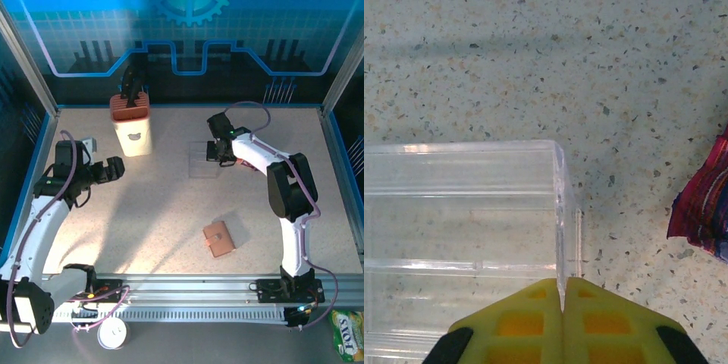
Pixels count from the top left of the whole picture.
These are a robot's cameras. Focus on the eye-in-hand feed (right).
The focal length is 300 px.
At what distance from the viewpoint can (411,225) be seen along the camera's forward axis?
15.0 centimetres

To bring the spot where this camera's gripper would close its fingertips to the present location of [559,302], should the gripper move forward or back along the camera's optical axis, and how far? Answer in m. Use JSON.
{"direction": "back", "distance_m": 0.019}

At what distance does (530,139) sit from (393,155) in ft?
0.230

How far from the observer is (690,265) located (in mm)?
129

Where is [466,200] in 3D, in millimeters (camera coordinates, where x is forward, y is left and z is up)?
(145, 38, -9)

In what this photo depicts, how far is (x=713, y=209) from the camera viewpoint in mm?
108

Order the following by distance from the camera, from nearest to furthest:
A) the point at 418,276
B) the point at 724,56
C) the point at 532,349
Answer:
the point at 532,349 < the point at 724,56 < the point at 418,276

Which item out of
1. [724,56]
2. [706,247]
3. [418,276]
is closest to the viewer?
[706,247]

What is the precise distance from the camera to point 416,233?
15.0 cm

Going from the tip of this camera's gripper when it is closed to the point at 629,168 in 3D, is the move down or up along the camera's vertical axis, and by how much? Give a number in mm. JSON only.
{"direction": "up", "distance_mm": 42}

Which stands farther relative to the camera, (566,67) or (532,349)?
(566,67)

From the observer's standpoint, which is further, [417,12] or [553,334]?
[417,12]

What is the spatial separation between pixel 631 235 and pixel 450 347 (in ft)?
0.315

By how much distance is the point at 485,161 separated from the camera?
0.469 feet

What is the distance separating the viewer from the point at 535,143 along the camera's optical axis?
138 mm

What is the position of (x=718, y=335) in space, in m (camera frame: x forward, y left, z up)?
(0.127, -0.077, -0.069)

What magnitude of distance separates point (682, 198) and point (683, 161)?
0.019 m

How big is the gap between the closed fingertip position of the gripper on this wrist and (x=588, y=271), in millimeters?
46

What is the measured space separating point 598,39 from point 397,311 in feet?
0.544

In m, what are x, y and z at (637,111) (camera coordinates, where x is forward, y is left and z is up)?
(0.133, -0.042, 0.032)

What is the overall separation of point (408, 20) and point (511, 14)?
53 millimetres

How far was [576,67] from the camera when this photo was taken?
0.451 ft

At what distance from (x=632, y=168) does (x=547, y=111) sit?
4.7 centimetres

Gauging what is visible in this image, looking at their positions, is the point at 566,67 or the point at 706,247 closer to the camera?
the point at 706,247

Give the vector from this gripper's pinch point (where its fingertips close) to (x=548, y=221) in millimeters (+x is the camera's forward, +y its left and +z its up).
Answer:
(47, 4, 17)

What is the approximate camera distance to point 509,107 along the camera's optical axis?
0.467 feet

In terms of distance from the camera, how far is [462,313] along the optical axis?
146 millimetres
